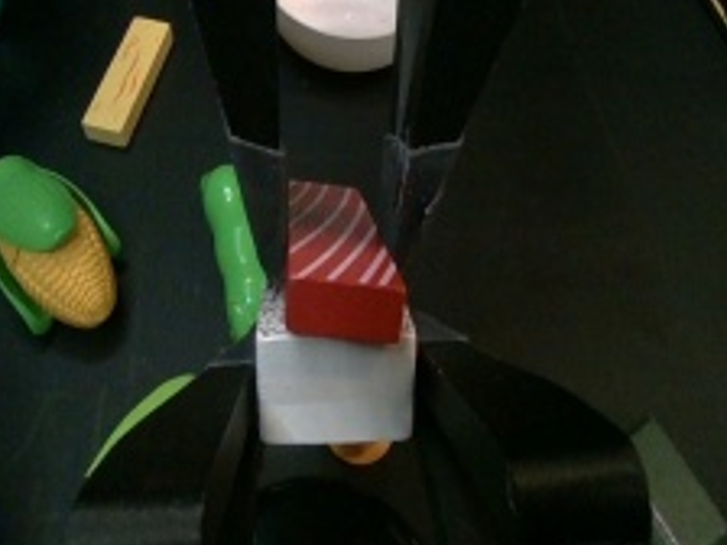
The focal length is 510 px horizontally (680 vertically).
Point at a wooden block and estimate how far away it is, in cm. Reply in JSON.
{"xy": [128, 76], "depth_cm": 30.2}
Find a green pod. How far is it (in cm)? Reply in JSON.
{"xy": [235, 251], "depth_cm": 23.4}
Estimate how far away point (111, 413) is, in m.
0.23
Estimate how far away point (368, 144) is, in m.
0.30
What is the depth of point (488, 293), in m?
0.26
